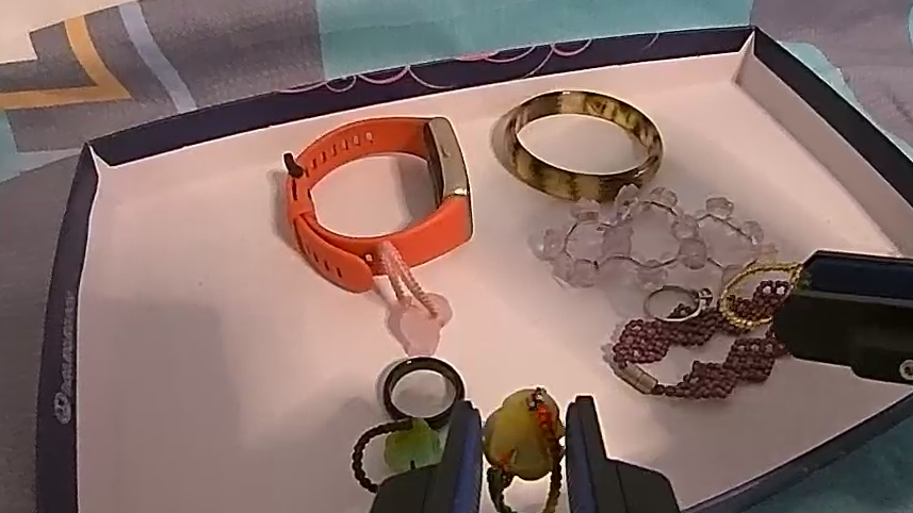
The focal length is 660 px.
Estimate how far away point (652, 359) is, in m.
0.188
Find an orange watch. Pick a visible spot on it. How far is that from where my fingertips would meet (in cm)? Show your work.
Where the fingertips would meet: pixel (517, 424), depth ≈ 13.1 cm
Orange watch: pixel (343, 261), depth ≈ 19.0 cm
Ahead = object depth − fingertip depth = 19.0 − 13.1 = 5.9 cm
Right of the fingertips ≈ -5.2 cm
Down from the fingertips ≈ -3.2 cm
Straight-line distance = √(ahead² + right² + down²) = √(5.9² + (-5.2)² + (-3.2)²) = 8.5 cm
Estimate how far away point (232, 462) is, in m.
0.156
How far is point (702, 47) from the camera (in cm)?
28.4
